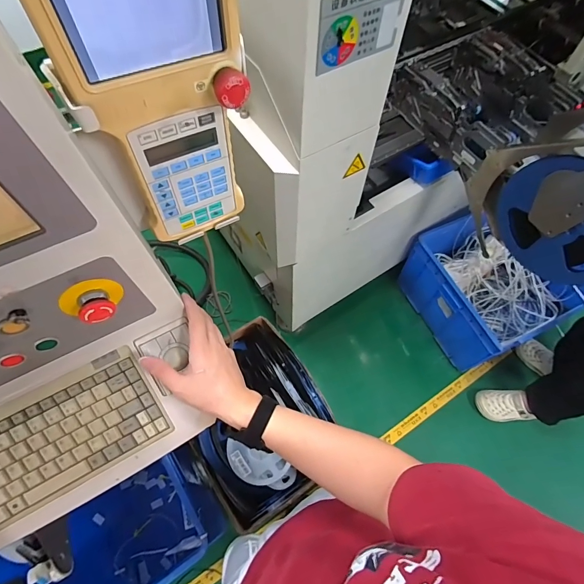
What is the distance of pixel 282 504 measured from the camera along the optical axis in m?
0.957

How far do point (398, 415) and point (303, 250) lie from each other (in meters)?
0.881

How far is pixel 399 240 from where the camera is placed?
4.602ft

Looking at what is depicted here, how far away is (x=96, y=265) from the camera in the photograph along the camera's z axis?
14.04 inches

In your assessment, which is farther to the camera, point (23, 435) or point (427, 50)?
point (427, 50)

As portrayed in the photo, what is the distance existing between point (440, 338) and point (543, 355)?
16.13 inches

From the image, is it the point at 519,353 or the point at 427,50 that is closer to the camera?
the point at 427,50

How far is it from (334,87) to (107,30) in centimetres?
41.7

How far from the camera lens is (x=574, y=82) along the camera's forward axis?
3.683 ft

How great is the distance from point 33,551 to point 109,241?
21.98 inches

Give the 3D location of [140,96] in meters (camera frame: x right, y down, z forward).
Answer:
(-0.116, -0.149, 0.288)

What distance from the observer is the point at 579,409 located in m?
1.418

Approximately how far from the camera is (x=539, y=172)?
842 millimetres

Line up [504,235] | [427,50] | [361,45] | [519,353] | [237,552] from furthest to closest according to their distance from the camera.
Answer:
[519,353], [427,50], [504,235], [237,552], [361,45]

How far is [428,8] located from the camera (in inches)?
50.98

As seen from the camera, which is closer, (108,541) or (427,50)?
(427,50)

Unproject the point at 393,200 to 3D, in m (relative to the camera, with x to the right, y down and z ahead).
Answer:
(0.324, -0.286, 1.141)

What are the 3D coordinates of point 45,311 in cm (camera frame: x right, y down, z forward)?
(-24.6, 2.1, 37.7)

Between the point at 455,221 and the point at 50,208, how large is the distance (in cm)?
154.6

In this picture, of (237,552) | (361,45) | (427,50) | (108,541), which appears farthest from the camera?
(108,541)

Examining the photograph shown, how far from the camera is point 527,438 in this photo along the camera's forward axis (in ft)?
4.373

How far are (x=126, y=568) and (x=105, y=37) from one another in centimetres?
147.1

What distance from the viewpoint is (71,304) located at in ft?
1.237
